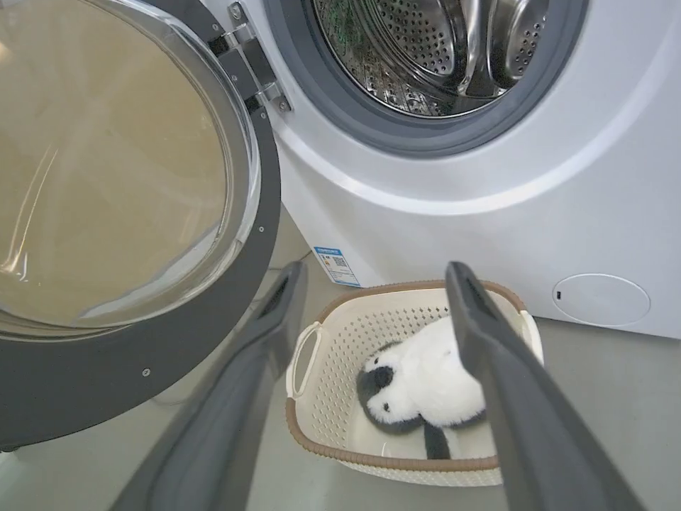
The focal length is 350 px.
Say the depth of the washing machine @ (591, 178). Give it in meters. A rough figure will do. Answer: 0.33 m.
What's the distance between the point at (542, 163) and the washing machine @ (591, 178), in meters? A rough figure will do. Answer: I'd say 0.05 m.
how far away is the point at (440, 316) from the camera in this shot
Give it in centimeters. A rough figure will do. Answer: Approximately 53 cm.
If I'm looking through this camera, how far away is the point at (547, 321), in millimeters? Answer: About 543 mm from the camera.
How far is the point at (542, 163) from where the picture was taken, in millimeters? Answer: The depth is 365 mm.
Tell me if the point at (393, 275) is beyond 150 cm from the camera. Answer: No.
